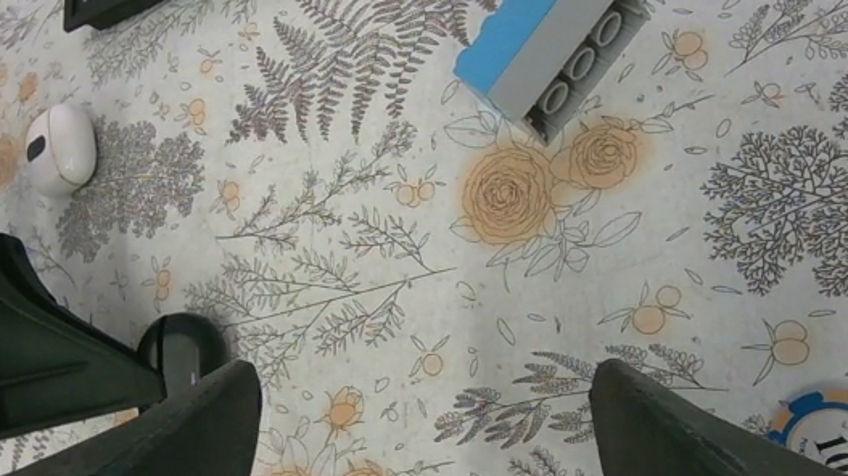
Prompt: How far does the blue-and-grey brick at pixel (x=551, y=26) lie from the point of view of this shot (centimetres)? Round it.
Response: about 26 centimetres

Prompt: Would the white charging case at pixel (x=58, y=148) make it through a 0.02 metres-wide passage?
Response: no

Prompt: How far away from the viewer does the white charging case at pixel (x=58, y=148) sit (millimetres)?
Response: about 398 millimetres

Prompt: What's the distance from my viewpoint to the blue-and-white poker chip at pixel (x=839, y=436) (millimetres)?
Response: about 222 millimetres

